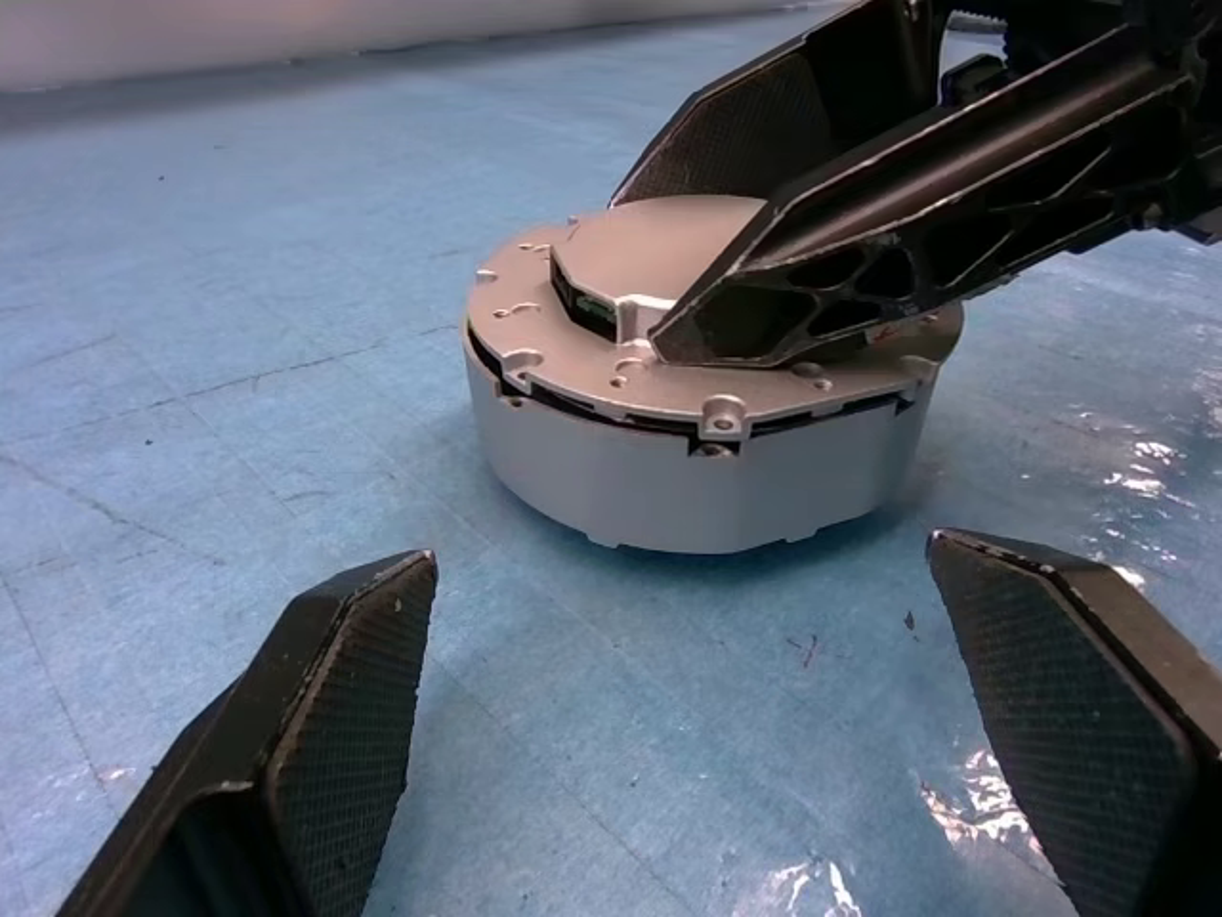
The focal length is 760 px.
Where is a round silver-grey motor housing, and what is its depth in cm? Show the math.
Pixel: (638, 449)
Endpoints: (468, 375), (936, 375)
Apparent size = 936 - 468 = 468 px
True size ≈ 7.8 cm
Depth = focal length * true size / apparent size = 760 * 7.8 / 468 = 12.7 cm
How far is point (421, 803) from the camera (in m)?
0.103
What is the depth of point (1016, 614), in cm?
8.3
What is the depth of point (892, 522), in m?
0.150
